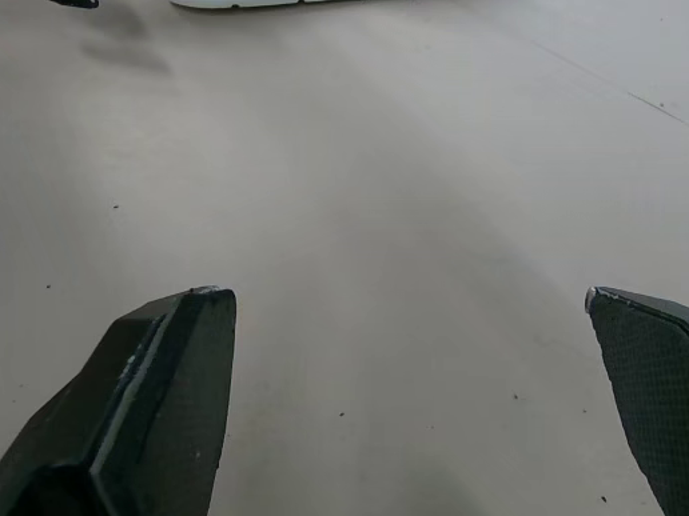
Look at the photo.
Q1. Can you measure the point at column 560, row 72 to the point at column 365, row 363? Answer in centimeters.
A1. Roughly 25.0 centimeters.

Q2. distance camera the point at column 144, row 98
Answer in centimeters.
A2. 26.7 centimeters or so.

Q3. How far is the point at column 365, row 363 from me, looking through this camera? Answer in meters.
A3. About 0.157 meters.

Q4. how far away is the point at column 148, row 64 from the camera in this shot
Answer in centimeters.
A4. Somewhere near 29.0 centimeters.

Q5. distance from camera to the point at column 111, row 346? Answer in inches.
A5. The point at column 111, row 346 sits about 2.7 inches away.

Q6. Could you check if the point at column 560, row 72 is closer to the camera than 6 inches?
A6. Nope

